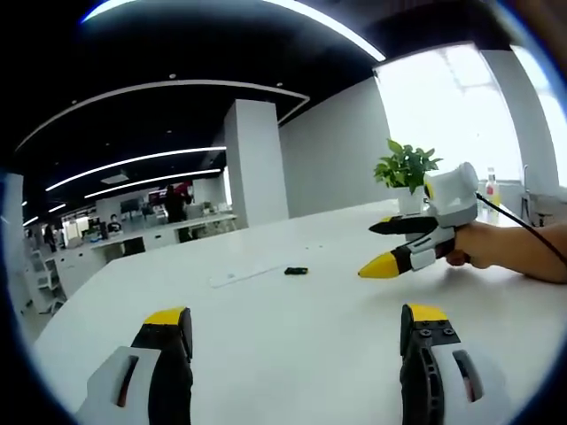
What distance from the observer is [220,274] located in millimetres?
358

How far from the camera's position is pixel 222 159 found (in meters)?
4.628

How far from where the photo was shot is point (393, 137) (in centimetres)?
205.6

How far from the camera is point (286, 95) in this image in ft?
8.922

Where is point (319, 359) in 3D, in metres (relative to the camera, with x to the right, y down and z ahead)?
(0.024, 0.120, 0.132)

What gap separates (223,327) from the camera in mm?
192

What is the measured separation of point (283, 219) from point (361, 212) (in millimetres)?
1991

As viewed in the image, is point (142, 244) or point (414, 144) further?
point (414, 144)

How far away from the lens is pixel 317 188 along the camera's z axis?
131.53 inches

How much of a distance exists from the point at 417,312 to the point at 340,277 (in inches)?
8.32

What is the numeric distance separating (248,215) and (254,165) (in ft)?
2.427

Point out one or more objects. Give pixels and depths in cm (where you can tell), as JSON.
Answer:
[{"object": "black cable", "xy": [527, 227]}, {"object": "broad white table", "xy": [292, 354], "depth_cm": 14.3}, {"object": "potted plant", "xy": [406, 167], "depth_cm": 70.3}, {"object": "bright window", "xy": [447, 115]}, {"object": "long pale strip", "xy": [241, 275], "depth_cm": 34.6}, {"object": "white column", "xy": [251, 164], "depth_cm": 255.2}]

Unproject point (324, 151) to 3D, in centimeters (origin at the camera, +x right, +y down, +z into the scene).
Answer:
(56.7, -122.3, 304.8)

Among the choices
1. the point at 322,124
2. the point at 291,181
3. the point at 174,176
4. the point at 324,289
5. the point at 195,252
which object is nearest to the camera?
the point at 324,289

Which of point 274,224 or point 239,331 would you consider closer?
point 239,331

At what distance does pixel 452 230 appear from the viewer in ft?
0.546

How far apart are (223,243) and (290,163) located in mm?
3503

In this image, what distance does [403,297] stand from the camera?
192mm
